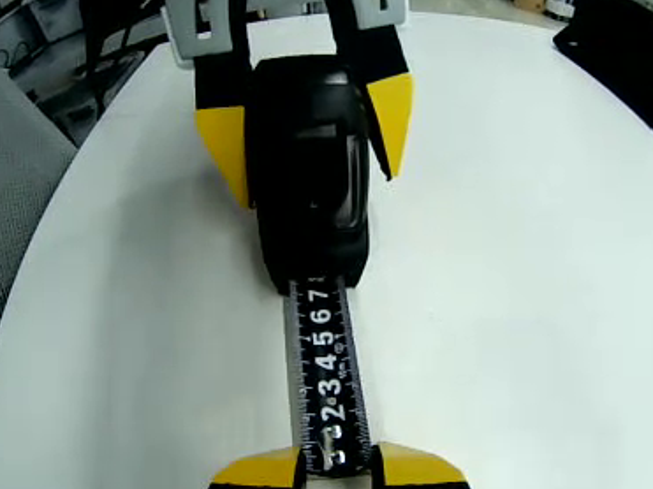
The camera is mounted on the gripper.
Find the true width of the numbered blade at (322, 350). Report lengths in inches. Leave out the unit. 0.9
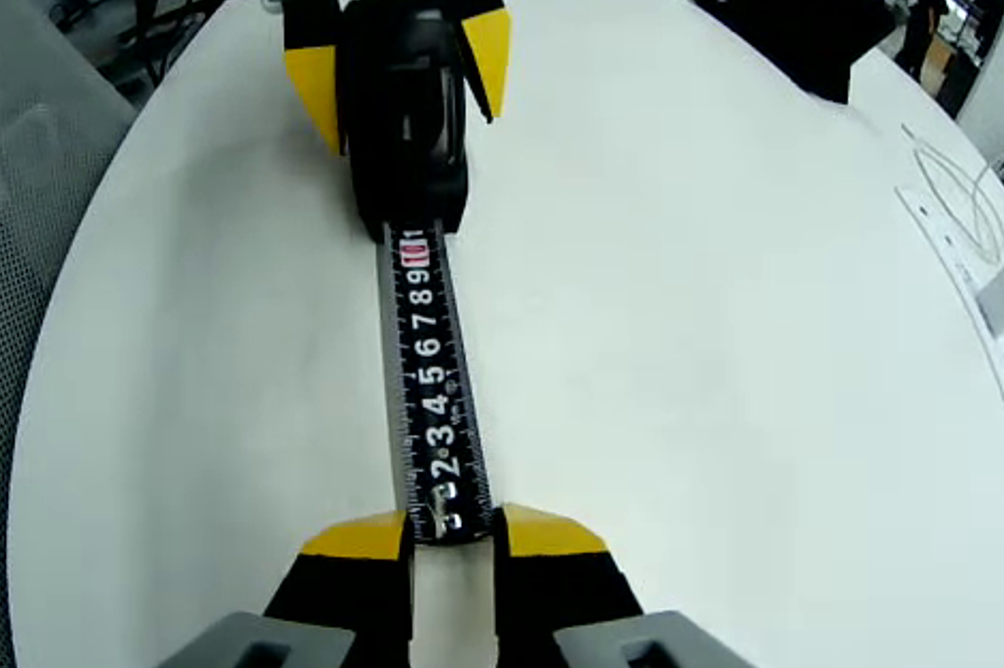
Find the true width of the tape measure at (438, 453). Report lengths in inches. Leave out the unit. 1.0
